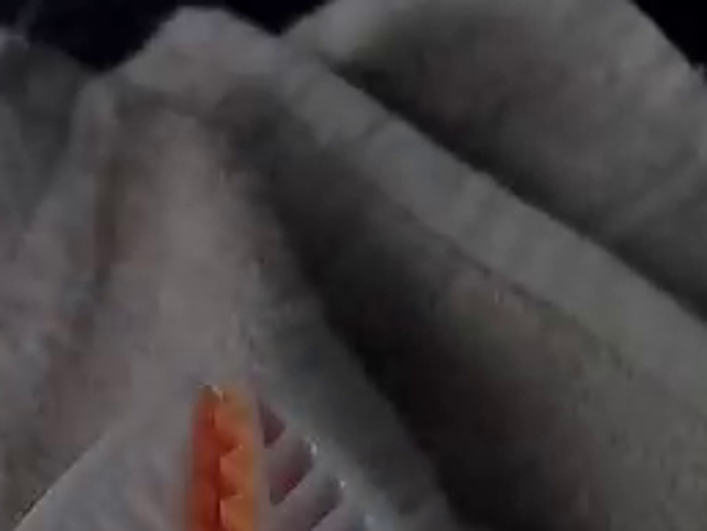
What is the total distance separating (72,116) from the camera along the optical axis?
8.92 inches

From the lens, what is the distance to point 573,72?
22.0cm

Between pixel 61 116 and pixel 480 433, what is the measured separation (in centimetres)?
7.8

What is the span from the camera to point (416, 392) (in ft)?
0.713

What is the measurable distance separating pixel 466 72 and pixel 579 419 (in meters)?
0.058

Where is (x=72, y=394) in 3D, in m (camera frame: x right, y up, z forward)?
(-0.042, -0.020, 0.225)

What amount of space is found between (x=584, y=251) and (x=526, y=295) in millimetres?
10

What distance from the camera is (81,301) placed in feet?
0.728

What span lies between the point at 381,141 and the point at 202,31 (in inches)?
1.57

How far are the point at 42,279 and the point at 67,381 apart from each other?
16 millimetres

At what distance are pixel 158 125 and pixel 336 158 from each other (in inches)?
1.07

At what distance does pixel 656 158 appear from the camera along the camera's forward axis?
211 millimetres

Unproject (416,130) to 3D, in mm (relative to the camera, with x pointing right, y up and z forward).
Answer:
(10, 20, 232)

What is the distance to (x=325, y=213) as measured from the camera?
22.8cm

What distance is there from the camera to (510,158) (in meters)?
0.224

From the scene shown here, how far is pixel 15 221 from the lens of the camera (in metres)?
0.225

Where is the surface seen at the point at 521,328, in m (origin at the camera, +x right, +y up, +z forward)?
(0.023, -0.009, 0.210)

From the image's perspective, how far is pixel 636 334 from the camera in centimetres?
20.0
